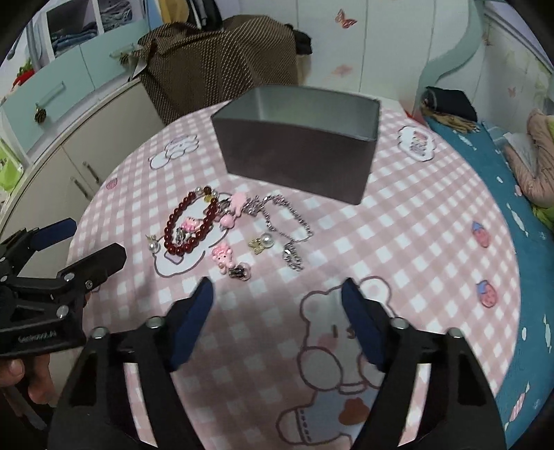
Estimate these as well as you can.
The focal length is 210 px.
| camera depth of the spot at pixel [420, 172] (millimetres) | 200 |
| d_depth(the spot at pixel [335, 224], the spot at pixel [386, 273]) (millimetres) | 30 |
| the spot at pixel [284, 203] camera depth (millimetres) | 188 |
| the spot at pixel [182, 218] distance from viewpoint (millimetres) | 190 |
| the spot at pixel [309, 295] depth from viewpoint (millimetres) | 140 |
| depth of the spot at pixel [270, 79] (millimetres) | 680 |
